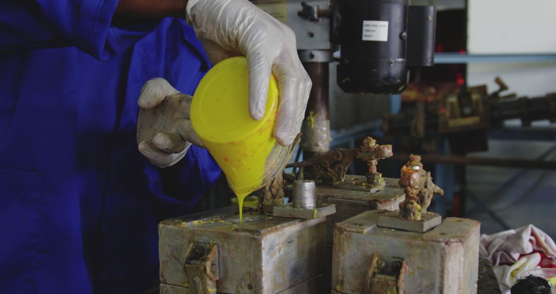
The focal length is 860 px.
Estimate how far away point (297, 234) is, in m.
0.949
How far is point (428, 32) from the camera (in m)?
1.290
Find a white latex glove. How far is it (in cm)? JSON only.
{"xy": [164, 123], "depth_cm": 106.8}
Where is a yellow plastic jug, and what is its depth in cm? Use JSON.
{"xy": [237, 127], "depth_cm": 91.7}
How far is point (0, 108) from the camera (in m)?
1.084
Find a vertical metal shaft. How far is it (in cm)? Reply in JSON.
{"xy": [316, 111], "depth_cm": 132.8}
